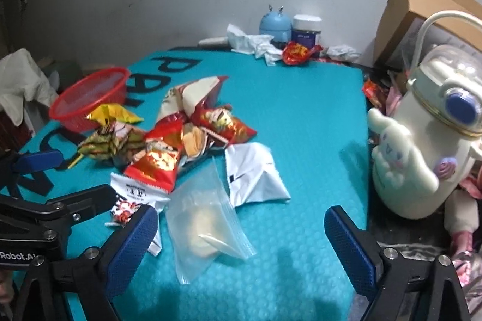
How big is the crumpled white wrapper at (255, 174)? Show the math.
Actual size ≈ 5.8 cm
Edges: (251, 142), (260, 202)
Apparent size = √((260 − 251)² + (202 − 142)²) = 61 px
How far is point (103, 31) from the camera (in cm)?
75.3
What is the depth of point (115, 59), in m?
0.839
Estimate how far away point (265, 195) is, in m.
0.190
